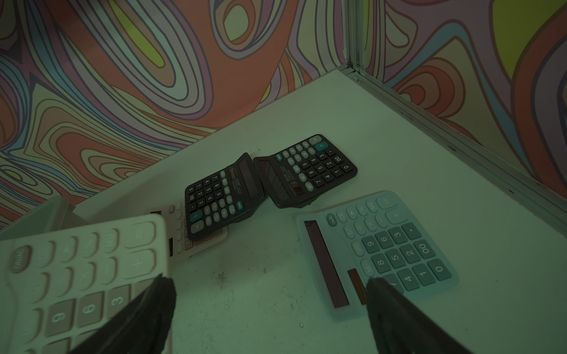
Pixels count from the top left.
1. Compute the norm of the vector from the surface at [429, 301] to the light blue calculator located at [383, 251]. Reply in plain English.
About 6.0 cm apart.
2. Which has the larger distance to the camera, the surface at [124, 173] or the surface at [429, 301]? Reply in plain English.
the surface at [124, 173]
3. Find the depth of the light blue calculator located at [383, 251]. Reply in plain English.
Maybe 23.7 cm.
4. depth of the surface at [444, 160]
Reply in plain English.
About 29.6 cm from the camera.
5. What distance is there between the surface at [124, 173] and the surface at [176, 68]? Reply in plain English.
It comes to 34.4 cm.
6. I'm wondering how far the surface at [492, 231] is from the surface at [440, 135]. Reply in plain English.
That's roughly 17.7 cm.
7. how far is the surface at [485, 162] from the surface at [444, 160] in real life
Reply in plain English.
Approximately 6.4 cm.
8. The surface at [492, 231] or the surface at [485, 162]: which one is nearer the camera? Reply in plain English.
The surface at [492, 231].
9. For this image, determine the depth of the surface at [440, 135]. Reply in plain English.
34.6 cm, roughly.
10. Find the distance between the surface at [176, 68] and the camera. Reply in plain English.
It's about 47.2 cm away.
